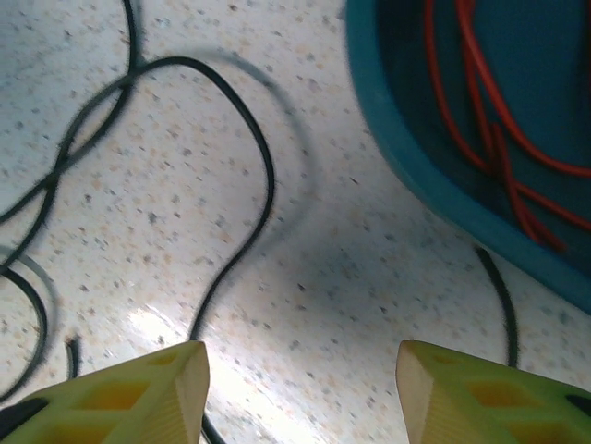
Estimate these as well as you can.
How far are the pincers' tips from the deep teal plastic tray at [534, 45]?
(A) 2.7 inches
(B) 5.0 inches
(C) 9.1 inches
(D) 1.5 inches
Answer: B
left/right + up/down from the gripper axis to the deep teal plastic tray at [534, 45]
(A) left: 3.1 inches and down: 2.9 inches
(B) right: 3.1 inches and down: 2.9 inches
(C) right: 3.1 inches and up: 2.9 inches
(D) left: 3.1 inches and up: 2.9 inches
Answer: C
